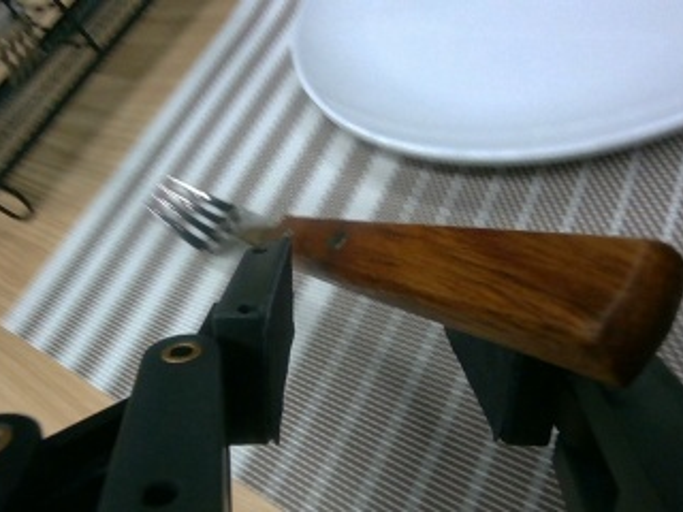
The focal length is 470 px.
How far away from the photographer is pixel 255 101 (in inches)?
9.03

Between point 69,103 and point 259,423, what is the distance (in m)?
0.297

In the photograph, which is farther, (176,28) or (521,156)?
(176,28)

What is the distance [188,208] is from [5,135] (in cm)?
20.3

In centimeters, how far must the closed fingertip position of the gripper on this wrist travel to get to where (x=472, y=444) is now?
5.4

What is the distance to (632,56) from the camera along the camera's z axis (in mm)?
162

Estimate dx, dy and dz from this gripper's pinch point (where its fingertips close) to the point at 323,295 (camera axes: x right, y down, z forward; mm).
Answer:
(-11, 7, 49)

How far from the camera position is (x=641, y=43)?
0.164 metres

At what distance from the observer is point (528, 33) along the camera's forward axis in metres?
0.185

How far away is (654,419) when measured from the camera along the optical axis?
5.8cm

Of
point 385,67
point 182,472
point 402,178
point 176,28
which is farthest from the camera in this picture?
point 176,28

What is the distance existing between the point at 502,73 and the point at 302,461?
156 millimetres

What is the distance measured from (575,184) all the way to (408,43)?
0.100 m

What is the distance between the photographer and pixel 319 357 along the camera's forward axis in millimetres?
151

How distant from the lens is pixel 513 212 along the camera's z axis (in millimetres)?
153

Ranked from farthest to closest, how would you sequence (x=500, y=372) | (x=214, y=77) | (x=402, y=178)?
1. (x=214, y=77)
2. (x=402, y=178)
3. (x=500, y=372)

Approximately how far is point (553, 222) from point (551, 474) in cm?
7.3

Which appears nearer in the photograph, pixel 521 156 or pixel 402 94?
pixel 521 156

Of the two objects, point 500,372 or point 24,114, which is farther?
point 24,114

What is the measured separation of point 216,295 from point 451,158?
9.9cm

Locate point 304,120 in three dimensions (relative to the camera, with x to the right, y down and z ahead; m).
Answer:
(-0.017, -0.061, 0.210)

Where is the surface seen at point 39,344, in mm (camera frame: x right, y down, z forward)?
(-132, 39, 197)

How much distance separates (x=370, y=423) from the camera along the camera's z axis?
13.6 centimetres

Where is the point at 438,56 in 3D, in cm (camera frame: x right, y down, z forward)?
(4.1, -8.4, 19.5)

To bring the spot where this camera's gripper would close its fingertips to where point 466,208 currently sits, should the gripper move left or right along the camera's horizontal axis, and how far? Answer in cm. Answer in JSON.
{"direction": "right", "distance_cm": 3.8}

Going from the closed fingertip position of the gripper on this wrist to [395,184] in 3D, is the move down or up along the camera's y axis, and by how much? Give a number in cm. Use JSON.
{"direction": "up", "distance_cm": 3.3}

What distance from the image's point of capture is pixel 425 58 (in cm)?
19.7
